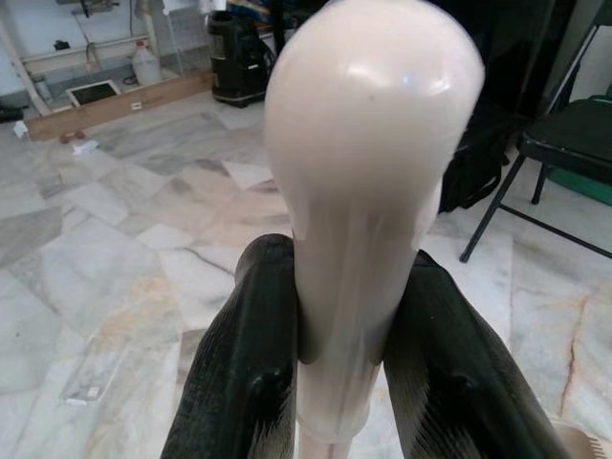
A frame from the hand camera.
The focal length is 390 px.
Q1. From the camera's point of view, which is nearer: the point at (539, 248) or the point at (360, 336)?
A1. The point at (360, 336)

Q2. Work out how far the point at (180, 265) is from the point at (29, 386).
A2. 45.1 cm

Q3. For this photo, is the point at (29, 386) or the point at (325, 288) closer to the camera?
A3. The point at (325, 288)

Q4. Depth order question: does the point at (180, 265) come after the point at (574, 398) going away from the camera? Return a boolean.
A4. True

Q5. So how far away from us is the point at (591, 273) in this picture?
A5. 107.2 cm

